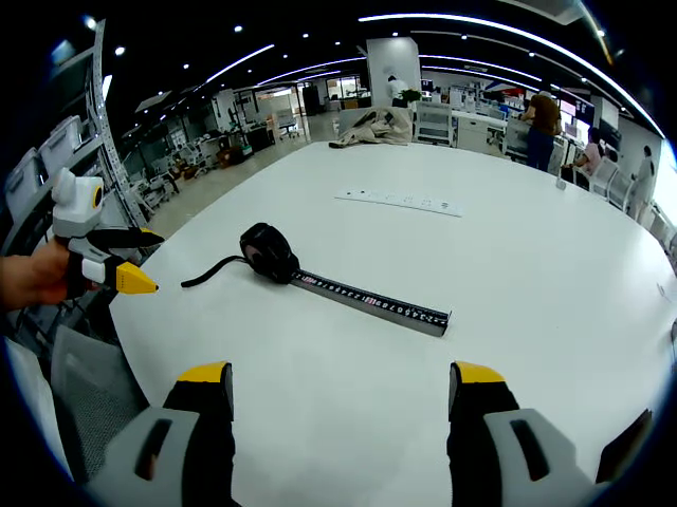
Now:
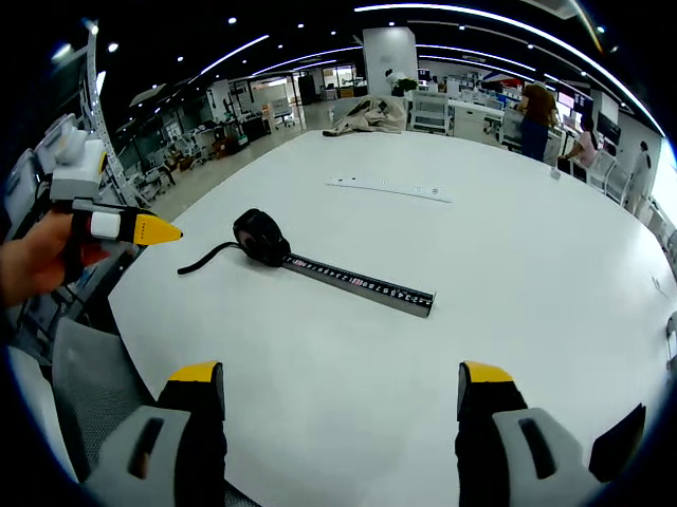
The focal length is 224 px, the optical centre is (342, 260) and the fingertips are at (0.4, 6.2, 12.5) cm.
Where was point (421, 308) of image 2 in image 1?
[436, 328]
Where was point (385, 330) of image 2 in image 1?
[399, 350]
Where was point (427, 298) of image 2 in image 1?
[442, 317]
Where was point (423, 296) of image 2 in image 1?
[438, 315]
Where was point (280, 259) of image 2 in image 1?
[289, 275]
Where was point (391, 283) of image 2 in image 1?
[406, 302]
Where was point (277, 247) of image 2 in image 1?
[286, 263]
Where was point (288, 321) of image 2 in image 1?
[297, 340]
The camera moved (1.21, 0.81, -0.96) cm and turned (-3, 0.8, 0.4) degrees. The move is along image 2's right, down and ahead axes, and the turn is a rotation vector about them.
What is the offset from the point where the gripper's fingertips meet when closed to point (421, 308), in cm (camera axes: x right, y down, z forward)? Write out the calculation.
In image 1: (436, 328)
Lens distortion: too large to triangulate
Depth by eye ≈ 25.4 cm
Right of the camera ≈ 9.5 cm
Down from the camera ≈ 5.8 cm
From the fingertips = (right, down, depth) - fingertips = (9.5, 5.8, 25.4) - (0.4, 6.2, 12.5) = (9.1, -0.4, 12.9) cm
Between the fingers? no
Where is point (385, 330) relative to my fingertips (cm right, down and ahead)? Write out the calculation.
In image 1: (399, 350)
Lens distortion: too large to triangulate
Depth by eye ≈ 25.6 cm
Right of the camera ≈ 5.1 cm
Down from the camera ≈ 8.3 cm
From the fingertips = (right, down, depth) - fingertips = (5.1, 8.3, 25.6) - (0.4, 6.2, 12.5) = (4.7, 2.1, 13.1) cm
Between the fingers? no
